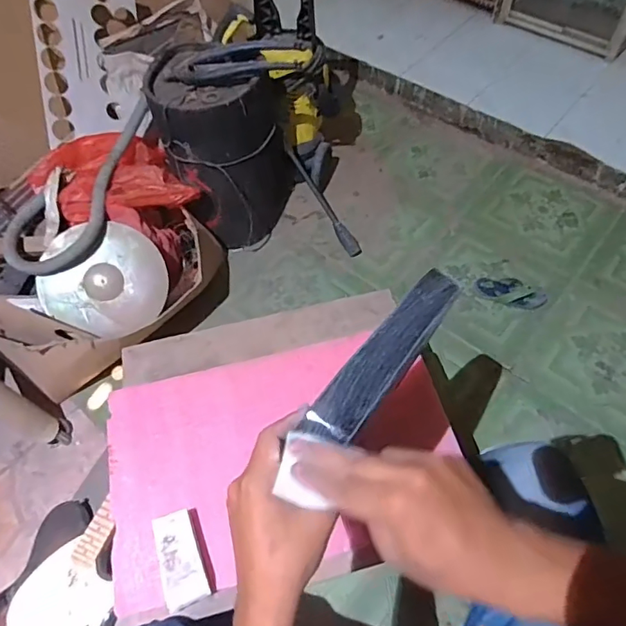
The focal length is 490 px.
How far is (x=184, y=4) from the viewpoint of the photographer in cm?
145.4

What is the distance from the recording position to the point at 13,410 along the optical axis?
1.173 meters

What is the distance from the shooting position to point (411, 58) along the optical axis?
1.931 metres

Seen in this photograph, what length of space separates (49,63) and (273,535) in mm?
1459

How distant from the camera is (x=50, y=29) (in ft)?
4.274

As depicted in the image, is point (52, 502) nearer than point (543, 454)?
No

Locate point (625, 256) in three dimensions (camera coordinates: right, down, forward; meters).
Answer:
(0.926, -0.167, 1.439)

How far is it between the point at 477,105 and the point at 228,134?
1.081 m

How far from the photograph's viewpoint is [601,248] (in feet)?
4.712

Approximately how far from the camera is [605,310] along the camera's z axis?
4.402 feet

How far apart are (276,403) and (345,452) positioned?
0.451 metres

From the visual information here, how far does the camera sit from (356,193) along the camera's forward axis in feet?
5.566

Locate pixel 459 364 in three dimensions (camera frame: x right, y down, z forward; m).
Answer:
(0.389, 0.136, 1.293)

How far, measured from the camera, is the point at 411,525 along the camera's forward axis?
31.5cm

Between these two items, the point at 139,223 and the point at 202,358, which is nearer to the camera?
the point at 202,358

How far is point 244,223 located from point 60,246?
1.573 feet

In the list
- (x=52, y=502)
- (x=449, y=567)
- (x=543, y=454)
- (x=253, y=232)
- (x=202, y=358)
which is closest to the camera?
(x=449, y=567)

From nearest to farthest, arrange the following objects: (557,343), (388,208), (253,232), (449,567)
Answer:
(449,567) < (557,343) < (253,232) < (388,208)

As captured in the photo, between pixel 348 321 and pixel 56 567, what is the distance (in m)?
0.784

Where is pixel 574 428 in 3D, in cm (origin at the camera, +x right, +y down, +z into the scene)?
(63.3, 27.9, 117.5)

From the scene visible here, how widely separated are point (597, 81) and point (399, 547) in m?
2.031

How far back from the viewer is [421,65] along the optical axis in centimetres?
190.8

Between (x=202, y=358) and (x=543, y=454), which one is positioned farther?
(x=202, y=358)
